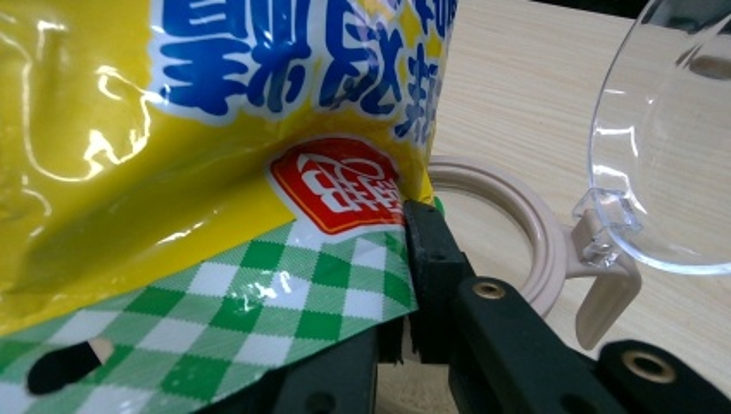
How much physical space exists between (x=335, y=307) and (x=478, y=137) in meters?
0.28

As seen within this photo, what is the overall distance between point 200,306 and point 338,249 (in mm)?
26

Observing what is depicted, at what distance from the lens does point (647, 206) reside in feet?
0.37

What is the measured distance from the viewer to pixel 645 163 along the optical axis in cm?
11.6

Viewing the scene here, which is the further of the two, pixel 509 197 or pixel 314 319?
pixel 509 197

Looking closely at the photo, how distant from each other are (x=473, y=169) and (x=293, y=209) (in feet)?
0.31

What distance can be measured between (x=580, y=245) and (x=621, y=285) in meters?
0.02

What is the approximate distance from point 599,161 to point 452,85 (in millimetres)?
271

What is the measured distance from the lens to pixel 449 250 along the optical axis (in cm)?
7.8

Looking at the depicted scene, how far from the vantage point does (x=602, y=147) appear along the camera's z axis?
0.392ft

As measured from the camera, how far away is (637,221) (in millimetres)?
110

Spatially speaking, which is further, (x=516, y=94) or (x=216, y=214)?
(x=516, y=94)

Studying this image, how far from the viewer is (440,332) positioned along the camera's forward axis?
7.4 centimetres

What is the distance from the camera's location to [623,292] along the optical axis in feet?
0.43

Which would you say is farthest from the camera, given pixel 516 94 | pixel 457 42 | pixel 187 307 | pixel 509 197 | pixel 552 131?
pixel 457 42

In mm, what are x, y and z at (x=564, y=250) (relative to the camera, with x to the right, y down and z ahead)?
(65, 14, 121)

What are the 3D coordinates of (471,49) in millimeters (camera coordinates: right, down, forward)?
(120, -177, 419)

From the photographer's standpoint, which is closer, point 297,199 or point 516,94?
point 297,199

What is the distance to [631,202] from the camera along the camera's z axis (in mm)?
113

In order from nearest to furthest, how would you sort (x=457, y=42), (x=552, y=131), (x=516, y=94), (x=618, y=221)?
1. (x=618, y=221)
2. (x=552, y=131)
3. (x=516, y=94)
4. (x=457, y=42)

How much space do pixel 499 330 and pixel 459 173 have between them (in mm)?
98

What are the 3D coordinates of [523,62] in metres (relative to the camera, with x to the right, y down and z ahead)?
(0.166, -0.151, 0.392)

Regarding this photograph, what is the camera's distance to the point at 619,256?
0.12 m
